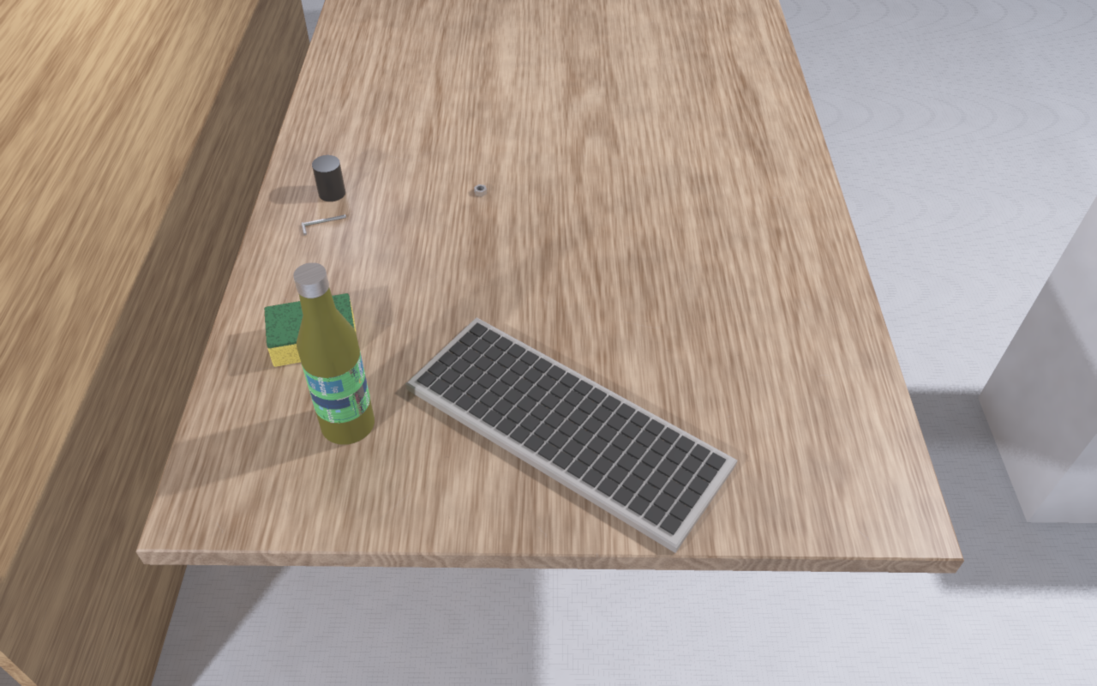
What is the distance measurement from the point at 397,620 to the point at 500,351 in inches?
28.02

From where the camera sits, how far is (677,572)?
5.348 feet

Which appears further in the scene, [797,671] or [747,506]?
[797,671]

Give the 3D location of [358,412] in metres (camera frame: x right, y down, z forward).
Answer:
(-0.203, 0.075, 0.969)

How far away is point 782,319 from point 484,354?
37.6 cm

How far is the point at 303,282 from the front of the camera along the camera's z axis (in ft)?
2.743

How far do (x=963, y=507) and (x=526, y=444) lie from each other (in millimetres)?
1125

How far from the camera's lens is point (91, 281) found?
1270 mm

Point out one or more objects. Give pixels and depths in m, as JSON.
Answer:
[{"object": "hex key", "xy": [320, 221], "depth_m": 1.238}, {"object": "cylinder", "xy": [328, 177], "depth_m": 1.241}]

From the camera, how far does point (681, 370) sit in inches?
42.25

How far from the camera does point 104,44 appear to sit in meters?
1.299

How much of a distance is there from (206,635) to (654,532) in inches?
38.57

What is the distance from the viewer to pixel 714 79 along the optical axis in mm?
1491

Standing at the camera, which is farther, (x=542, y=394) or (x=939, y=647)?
(x=939, y=647)

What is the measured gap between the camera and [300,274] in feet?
2.765

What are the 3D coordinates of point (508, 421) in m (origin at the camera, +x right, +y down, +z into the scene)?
(-0.044, 0.086, 0.999)

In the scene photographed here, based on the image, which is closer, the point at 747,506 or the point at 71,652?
the point at 747,506

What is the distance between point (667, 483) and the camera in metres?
0.952
